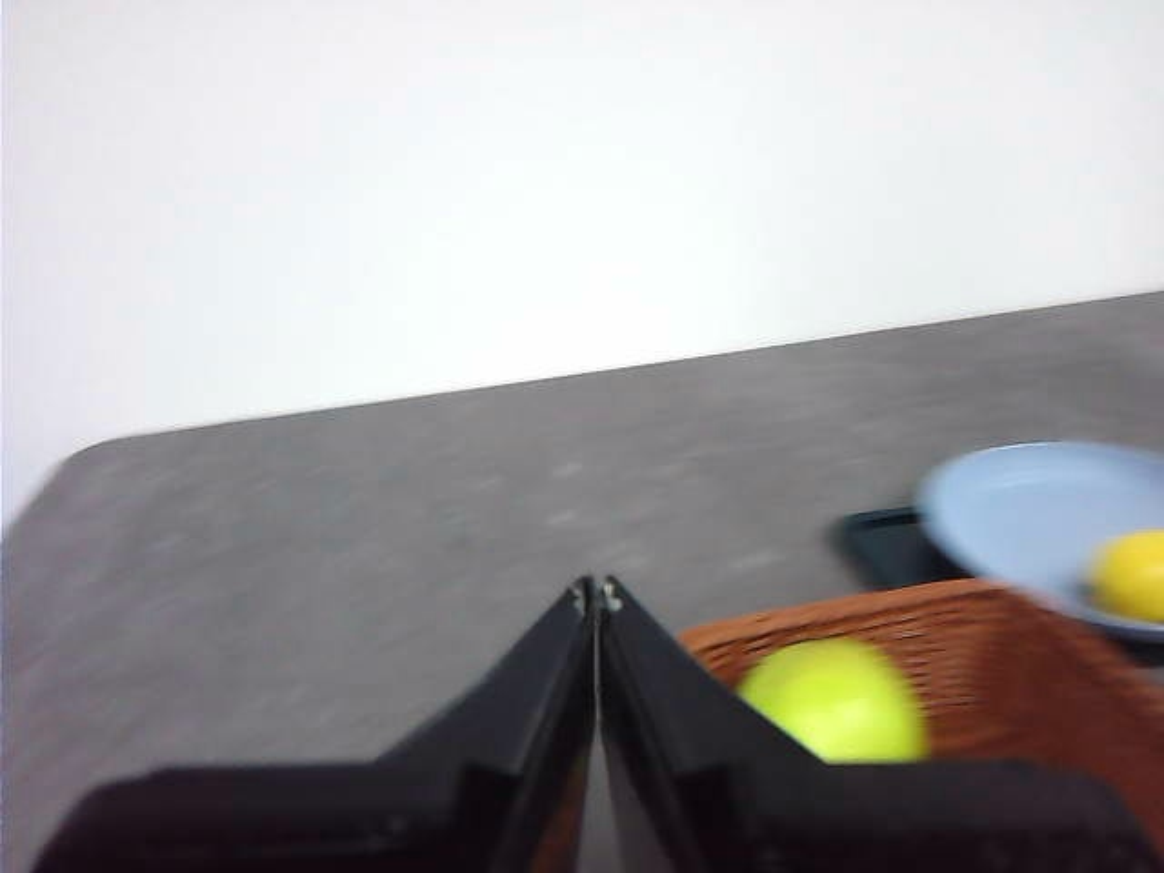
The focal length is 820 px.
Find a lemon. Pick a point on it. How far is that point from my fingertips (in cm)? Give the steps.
Where the fingertips would meet: pixel (595, 604), depth ≈ 13.3 cm
Lemon: pixel (1135, 571), depth ≈ 43.6 cm
Ahead = object depth - fingertip depth = 43.6 - 13.3 = 30.3 cm
Right of the fingertips ≈ 28.4 cm
Down from the fingertips ≈ 4.4 cm
Straight-line distance = sqrt(ahead^2 + right^2 + down^2) = sqrt(30.3^2 + 28.4^2 + 4.4^2) = 41.8 cm
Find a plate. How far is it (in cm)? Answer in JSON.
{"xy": [1019, 510], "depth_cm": 56.6}
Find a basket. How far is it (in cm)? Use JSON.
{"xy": [963, 672], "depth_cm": 41.0}
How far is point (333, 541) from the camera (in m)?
0.597
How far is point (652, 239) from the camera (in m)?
0.797
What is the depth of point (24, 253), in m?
0.682
